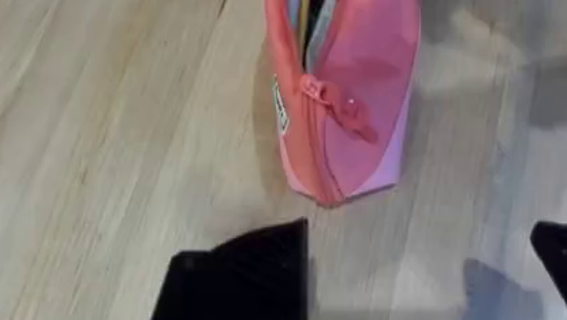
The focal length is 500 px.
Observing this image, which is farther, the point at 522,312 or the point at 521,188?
the point at 521,188

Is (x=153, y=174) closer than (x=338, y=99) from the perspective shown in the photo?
No

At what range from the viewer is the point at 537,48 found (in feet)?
1.212

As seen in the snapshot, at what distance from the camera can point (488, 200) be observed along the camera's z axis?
0.333 meters

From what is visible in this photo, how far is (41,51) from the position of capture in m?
0.421

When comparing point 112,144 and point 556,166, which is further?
point 112,144

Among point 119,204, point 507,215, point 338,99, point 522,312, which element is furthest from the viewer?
point 119,204

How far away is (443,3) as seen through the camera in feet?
1.287

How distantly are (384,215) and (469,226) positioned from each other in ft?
0.187

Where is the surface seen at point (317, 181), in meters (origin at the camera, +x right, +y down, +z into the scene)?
(0.021, 0.013, 0.306)

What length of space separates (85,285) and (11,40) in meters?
0.219

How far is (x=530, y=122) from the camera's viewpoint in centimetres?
34.9

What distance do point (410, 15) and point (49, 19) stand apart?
0.962 feet

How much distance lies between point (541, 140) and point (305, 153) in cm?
17.5

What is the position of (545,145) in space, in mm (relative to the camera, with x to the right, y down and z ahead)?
(184, -10, 342)

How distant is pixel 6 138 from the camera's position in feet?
1.297

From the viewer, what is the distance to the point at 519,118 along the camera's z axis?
0.351 meters

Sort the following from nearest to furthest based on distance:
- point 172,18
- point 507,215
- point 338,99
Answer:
point 338,99 < point 507,215 < point 172,18

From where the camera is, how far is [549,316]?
0.990 feet

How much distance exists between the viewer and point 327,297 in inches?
12.70

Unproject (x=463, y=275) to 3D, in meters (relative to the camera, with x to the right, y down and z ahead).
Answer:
(0.119, 0.076, 0.317)

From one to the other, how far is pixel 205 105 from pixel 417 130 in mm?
159

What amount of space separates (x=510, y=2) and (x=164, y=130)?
28.3 centimetres
